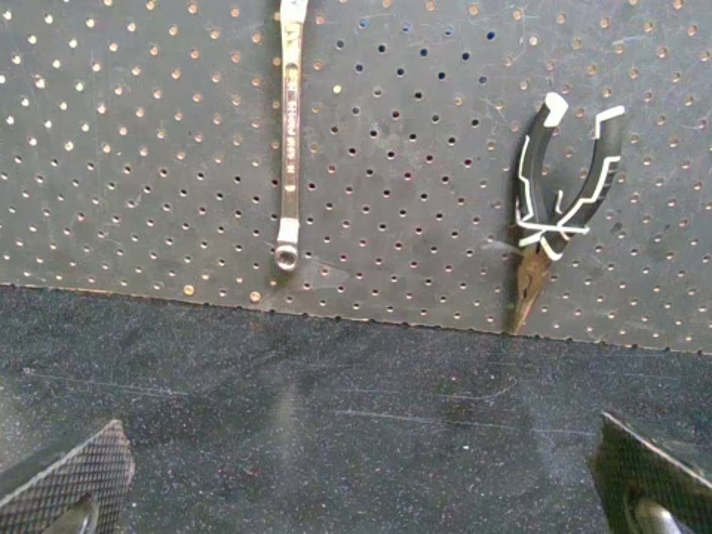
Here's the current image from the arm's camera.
left or right for the pegboard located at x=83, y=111
Format: JSON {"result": "left"}
To get my fingers lined up with the silver wrench, which way and how far do I move sideways? Give it in mm. Format: JSON Count left as positive. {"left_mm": 48}
Along the gripper's forward direction, how far do the fingertips have left to the silver wrench? Give it in mm. Format: JSON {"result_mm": 242}
After going 500mm forward, am I still short of the pegboard? Format: JSON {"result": false}
Quick one: in the hand's frame, is the pegboard up or down from the tool line, and how far? Give it in mm. Format: JSON Count down as positive. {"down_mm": -24}
Estimate the vertical offset, in the gripper's frame, from the end-effector axis to the silver wrench. Give it in mm. Format: JSON Use signs: + is down. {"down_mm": -66}
